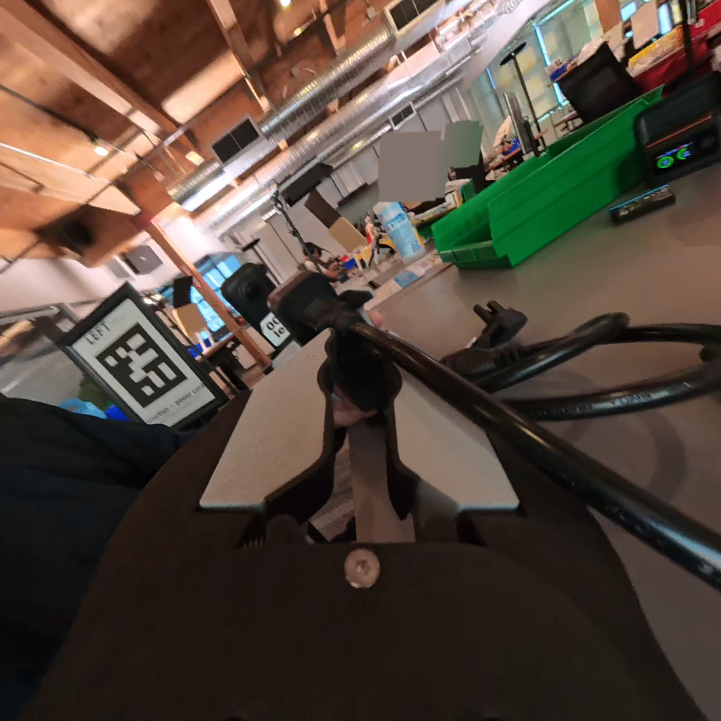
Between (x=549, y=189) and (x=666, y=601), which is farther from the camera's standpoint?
(x=549, y=189)

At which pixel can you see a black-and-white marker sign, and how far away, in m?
[144,362], 0.657 m

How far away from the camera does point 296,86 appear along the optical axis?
412.2 centimetres

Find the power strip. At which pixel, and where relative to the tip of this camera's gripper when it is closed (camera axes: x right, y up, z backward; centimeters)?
(300, 308), offset (-3.8, 1.9, -4.1)

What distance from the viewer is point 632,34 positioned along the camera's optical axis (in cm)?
332.1

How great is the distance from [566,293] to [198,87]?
5001 mm

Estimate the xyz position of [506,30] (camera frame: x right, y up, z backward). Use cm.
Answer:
(237.6, 538.6, -493.9)

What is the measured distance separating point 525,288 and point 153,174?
18.317ft

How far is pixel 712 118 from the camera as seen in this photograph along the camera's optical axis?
34.6 cm

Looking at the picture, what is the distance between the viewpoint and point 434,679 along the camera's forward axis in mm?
39

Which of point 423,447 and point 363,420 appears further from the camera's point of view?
point 363,420

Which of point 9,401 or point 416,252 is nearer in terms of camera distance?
point 9,401

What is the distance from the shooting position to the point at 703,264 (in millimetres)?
235

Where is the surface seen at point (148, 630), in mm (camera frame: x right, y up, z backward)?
(-30, -38, -43)

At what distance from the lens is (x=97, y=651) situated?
44 millimetres

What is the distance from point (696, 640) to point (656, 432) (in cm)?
9.0

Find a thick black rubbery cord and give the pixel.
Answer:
(507, 437)

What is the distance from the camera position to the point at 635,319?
22.8cm

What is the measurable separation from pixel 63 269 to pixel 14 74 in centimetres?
258.6

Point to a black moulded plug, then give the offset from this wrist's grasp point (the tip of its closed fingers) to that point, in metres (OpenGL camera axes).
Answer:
[359,378], offset (0.000, -0.025, -0.023)

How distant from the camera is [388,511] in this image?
21.2 cm
